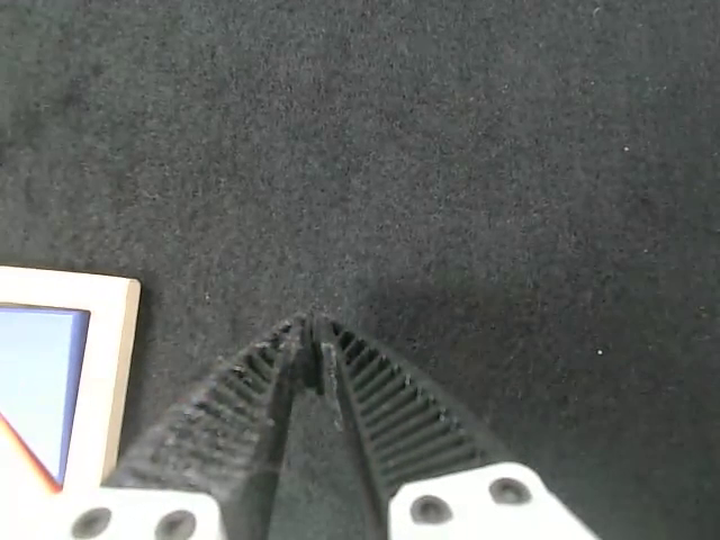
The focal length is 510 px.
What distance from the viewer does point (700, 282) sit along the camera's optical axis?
154 millimetres

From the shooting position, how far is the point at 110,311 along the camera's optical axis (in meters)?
0.15

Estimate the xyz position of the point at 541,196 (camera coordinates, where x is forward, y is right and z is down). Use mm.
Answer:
(158, 58, -21)

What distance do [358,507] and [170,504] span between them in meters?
0.09

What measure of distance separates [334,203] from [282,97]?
38mm

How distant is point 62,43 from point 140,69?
0.093 feet

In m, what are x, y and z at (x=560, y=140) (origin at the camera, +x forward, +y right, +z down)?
(0.160, 0.065, -0.038)

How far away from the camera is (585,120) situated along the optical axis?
161 mm

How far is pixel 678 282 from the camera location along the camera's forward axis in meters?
0.15

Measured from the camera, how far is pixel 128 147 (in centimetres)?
16.3

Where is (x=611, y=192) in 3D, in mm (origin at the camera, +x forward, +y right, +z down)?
(158, 79, -22)

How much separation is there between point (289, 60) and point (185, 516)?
137mm

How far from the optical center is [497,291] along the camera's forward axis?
15.5 cm

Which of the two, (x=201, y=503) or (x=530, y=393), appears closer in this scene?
(x=201, y=503)

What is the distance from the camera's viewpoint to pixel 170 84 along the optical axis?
0.17 meters

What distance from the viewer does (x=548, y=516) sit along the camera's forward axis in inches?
2.90

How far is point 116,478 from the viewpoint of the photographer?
0.08 metres

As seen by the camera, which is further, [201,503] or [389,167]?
[389,167]

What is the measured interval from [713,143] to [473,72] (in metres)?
0.08
